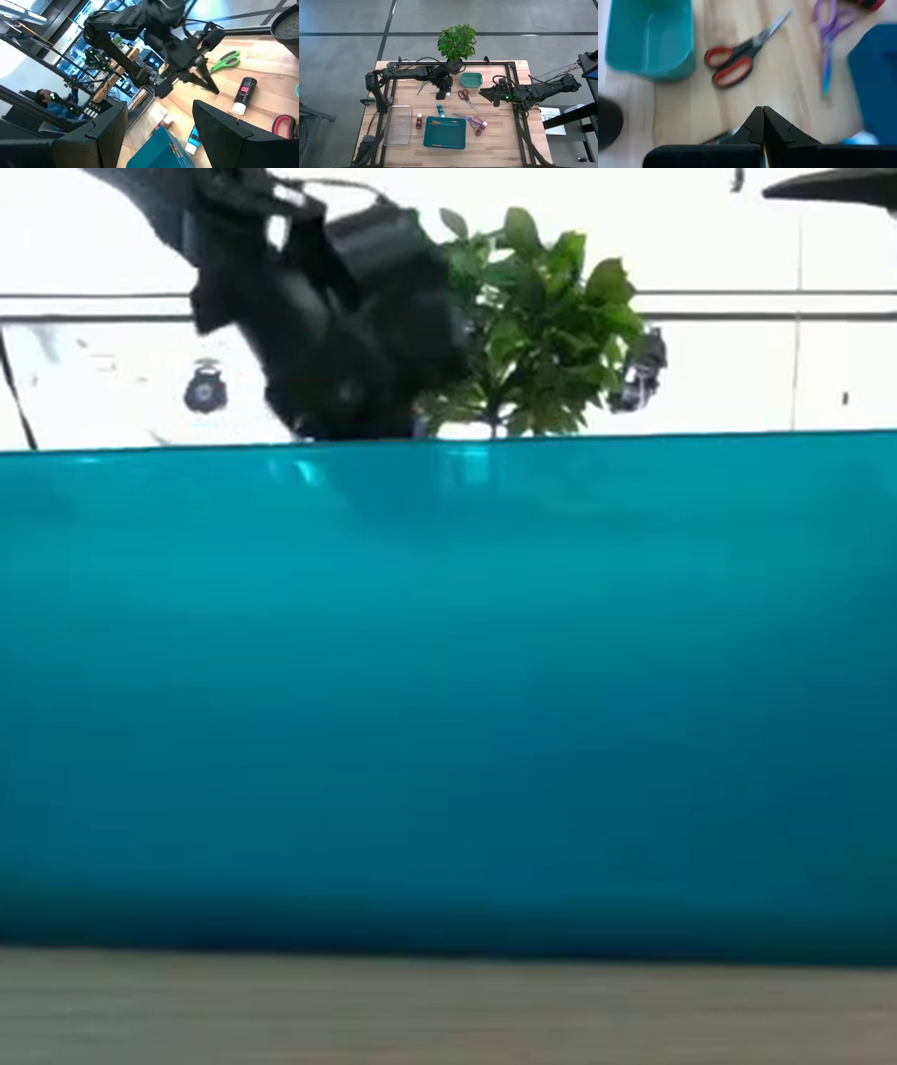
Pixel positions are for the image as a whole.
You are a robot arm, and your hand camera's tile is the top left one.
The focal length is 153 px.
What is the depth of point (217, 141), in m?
0.077
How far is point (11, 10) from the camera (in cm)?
243.4
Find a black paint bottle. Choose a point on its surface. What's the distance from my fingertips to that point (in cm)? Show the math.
Where the fingertips would meet: pixel (163, 108), depth: about 10.9 cm
Black paint bottle: pixel (244, 94), depth: about 37.8 cm
Ahead = object depth - fingertip depth = 37.8 - 10.9 = 26.9 cm
Right of the fingertips: about 22.8 cm
Down from the fingertips: about 1.2 cm
Distance = sqrt(ahead^2 + right^2 + down^2) = sqrt(26.9^2 + 22.8^2 + 1.2^2) = 35.3 cm
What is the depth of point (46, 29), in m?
4.454
